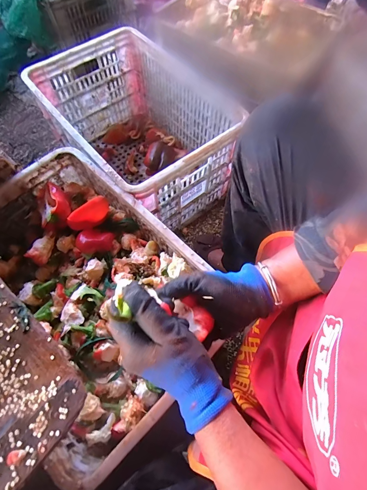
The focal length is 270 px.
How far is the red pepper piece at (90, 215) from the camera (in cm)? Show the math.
Opposite edges: (70, 228), (108, 202)
Physical size ≈ 9.6 cm
Apparent size = √((108 − 70)² + (228 − 202)²) = 46 px
Depth = focal length × physical size / apparent size = 270 × 9.6 / 46 = 56.3 cm
